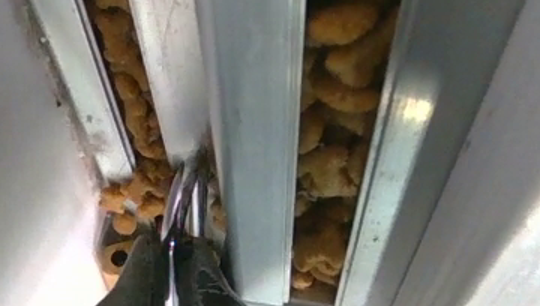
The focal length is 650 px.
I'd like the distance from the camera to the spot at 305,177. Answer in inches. About 3.4 in.
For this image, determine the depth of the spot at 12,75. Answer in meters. About 0.108 m.
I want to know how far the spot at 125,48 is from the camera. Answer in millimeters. About 114 mm.
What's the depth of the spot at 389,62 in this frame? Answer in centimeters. About 6.7 cm.
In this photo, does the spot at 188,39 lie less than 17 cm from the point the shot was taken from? Yes.
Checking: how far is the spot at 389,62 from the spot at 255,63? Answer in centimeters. About 1.3 cm.
